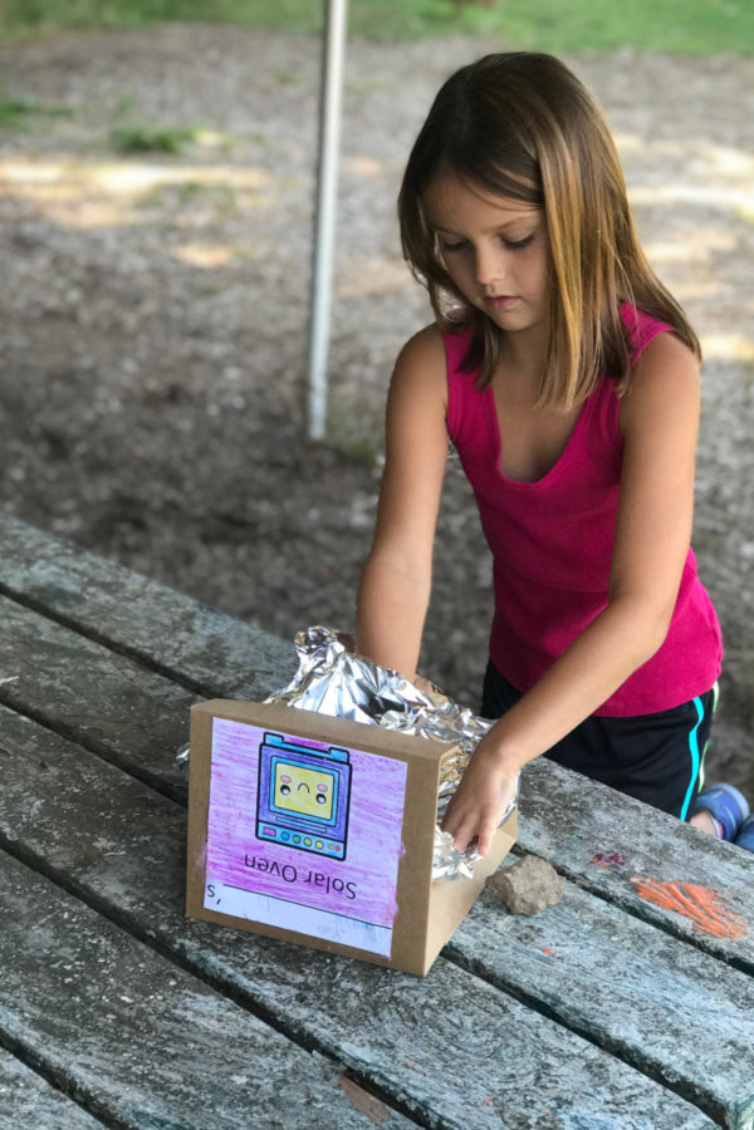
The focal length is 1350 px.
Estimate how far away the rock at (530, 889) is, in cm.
117.0
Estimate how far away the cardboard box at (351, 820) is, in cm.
107.0
